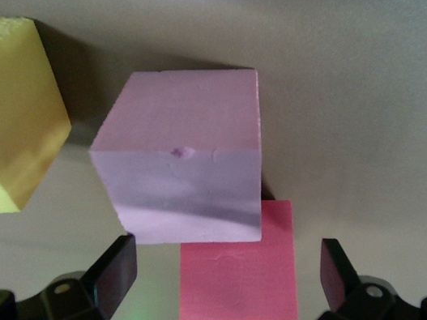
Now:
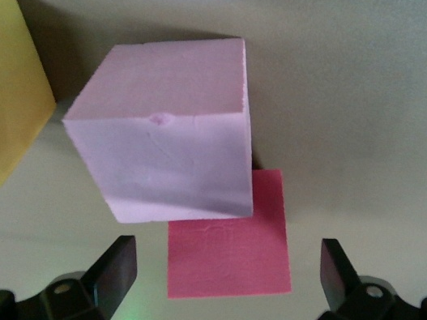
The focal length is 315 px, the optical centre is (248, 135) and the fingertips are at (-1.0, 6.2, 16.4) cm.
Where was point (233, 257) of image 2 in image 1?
[243, 285]
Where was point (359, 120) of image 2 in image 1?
[364, 134]
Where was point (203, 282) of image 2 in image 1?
[214, 309]
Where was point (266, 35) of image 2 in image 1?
[275, 61]
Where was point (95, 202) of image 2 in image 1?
[107, 214]
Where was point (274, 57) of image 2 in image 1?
[282, 82]
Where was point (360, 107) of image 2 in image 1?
[365, 121]
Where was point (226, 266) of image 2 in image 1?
[236, 294]
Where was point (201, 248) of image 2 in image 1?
[212, 276]
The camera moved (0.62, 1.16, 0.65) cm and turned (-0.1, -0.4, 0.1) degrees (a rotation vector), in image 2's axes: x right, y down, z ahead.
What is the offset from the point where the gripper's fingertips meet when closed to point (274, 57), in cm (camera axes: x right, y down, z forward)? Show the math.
In image 1: (282, 82)
Lens distortion: small
Without the rotation = (282, 82) rotated by (0.1, 0.4, -0.1) degrees = (284, 81)
Parallax in y = 81 - 57 = 24 px
Pixels from centre = 81 - 135 = -54 px
Depth = (focal length * move down - pixels from centre * move ahead) / parallax = (315 * 1.16 - (-54) * 0.65) / 24 = (365.4 - (-35.1)) / 24 = 400.5 / 24 = 16.7 cm
Right of the camera = (x - centre x) * depth / focal length = (274 - 248) * 16.7 / 315 = 1.4 cm
Down from the camera = (y - centre y) * depth / focal length = (57 - 135) * 16.7 / 315 = -4.1 cm
Offset = (right, down, depth) - fingertips = (1.4, -4.1, 16.7) - (-1.0, 6.2, 16.4) = (2.4, -10.3, 0.3) cm
Between the fingers? no
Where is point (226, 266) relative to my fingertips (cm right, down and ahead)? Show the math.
In image 1: (236, 294)
Lens distortion: too large to triangulate
Depth: about 15.3 cm
Right of the camera = (x - centre x) * depth / focal length = (226 - 248) * 15.3 / 315 = -1.1 cm
Down from the camera = (y - centre y) * depth / focal length = (266 - 135) * 15.3 / 315 = 6.4 cm
Offset = (right, down, depth) - fingertips = (-1.1, 6.4, 15.3) - (-1.0, 6.2, 16.4) = (-0.1, 0.2, -1.1) cm
Between the fingers? yes
